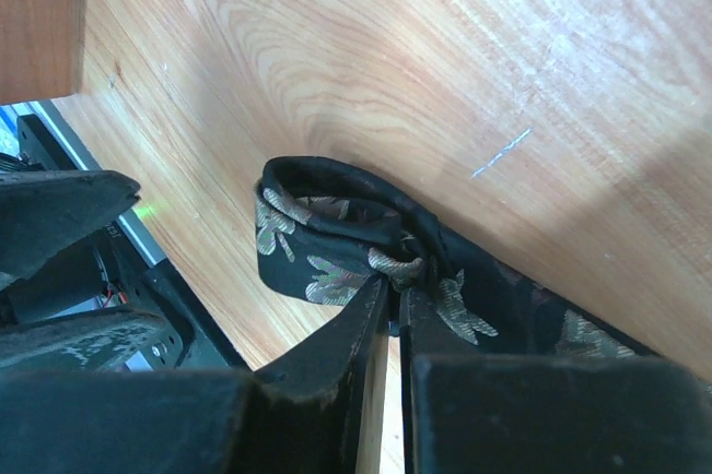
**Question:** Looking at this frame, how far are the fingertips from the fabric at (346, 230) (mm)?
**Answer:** About 26 mm.

